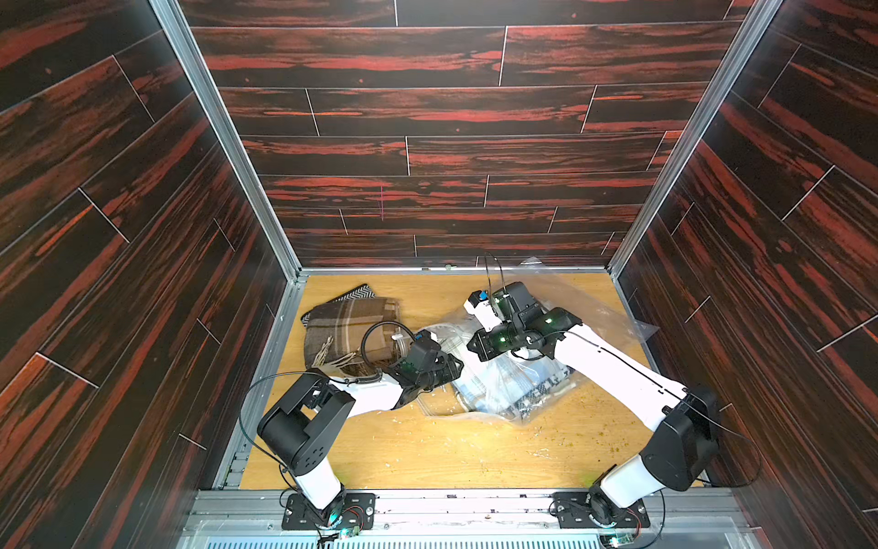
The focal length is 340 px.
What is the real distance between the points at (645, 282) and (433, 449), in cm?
84.1
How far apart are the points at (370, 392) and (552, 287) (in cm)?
80.2
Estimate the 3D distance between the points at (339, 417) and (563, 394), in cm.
63.0
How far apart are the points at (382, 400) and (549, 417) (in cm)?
50.0
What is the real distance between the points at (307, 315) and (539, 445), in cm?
77.6
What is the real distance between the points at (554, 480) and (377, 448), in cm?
44.1
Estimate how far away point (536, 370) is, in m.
0.839
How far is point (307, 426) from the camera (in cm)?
48.1
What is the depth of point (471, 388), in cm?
87.3
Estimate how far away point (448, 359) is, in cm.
82.8
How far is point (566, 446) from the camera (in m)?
0.848
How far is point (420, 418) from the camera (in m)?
0.890
